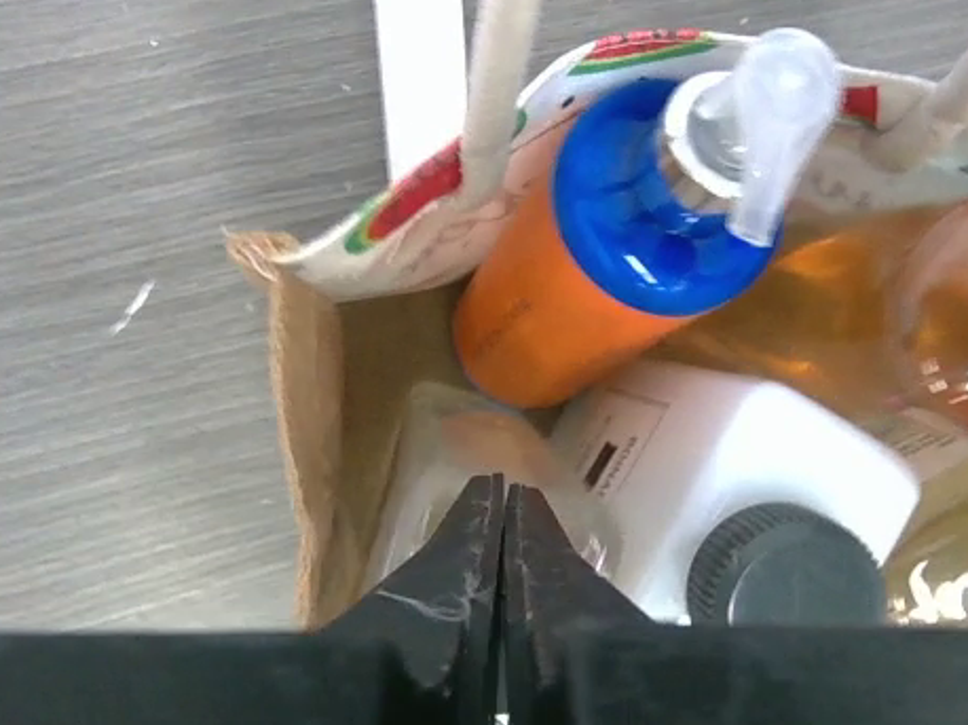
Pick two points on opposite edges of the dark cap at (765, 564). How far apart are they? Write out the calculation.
Physical size ~ 3.4 cm
Endpoints: (692, 564), (878, 564)
Size in pixels = 878 - 692 = 186 px
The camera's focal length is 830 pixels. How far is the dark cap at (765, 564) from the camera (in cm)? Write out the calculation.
Distance from the camera = focal length * physical size / size in pixels = 830 * 3.4 / 186 = 15.2 cm
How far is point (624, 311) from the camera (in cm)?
18.9
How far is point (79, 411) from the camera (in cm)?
30.6
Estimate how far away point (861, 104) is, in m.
0.19
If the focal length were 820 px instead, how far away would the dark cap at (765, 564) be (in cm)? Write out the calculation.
Distance from the camera = focal length * physical size / size in pixels = 820 * 3.4 / 186 = 15.0 cm
